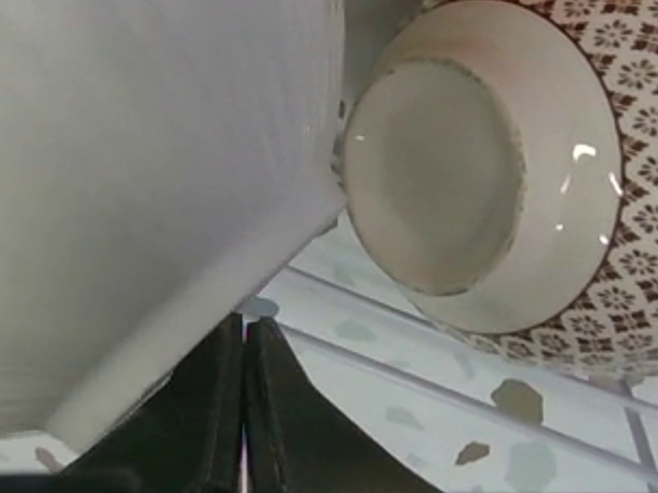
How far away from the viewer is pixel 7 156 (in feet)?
0.329

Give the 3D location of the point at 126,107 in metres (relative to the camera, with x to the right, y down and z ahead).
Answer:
(-0.026, -0.018, 0.107)

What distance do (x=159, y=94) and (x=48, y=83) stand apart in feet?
0.051

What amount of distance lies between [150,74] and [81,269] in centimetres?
2.8

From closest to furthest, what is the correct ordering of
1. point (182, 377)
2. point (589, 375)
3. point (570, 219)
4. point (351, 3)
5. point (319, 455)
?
point (319, 455), point (182, 377), point (570, 219), point (589, 375), point (351, 3)

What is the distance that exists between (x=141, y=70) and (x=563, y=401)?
9.30 inches

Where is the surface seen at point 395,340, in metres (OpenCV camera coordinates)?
(0.022, 0.032, 0.299)

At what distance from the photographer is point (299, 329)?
0.300m

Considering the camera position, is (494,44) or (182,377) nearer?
(182,377)

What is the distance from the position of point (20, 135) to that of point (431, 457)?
0.246 meters

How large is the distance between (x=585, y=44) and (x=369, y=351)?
6.13 inches

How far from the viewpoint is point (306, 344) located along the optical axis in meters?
0.302

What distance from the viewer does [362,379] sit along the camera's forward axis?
0.306m

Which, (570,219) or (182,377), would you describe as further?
(570,219)

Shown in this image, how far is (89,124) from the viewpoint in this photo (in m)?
0.105

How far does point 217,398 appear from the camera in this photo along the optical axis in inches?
4.00

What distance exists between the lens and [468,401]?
0.306 metres

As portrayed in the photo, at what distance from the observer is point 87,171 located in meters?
0.107

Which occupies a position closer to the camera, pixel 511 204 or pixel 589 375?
pixel 511 204

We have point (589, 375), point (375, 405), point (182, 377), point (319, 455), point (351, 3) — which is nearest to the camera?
point (319, 455)

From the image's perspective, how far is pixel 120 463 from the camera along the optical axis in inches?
3.19

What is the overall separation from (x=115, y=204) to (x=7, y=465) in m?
0.259

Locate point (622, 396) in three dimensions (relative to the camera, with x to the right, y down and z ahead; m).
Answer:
(0.100, 0.051, 0.302)
